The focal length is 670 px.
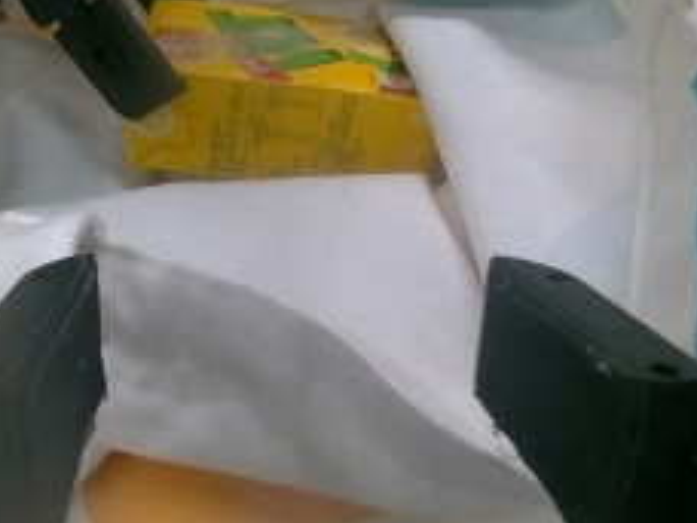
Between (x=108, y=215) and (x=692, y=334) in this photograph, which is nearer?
(x=692, y=334)

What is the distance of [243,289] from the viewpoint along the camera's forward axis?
0.458 ft

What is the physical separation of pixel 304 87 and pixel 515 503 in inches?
5.57

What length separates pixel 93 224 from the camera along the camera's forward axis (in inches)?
4.96

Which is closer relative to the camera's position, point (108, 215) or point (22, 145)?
point (108, 215)

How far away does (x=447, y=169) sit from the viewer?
0.201 metres

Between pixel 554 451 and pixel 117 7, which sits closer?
pixel 554 451

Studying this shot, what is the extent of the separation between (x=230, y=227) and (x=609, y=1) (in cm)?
12.7

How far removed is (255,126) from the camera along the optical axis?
224 mm

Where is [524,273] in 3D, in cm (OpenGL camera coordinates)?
(2.5, -0.2, -10.2)

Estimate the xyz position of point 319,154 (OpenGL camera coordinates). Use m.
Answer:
(-0.011, 0.038, -0.235)

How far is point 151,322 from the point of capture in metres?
0.145

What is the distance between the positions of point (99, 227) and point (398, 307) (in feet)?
0.278

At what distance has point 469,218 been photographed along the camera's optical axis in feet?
0.618

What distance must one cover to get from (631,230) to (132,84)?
141 mm

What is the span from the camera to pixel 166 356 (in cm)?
14.7

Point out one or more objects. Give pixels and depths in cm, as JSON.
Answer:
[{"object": "carton", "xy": [288, 108], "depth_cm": 22.3}]

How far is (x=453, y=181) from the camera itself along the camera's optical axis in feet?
0.650
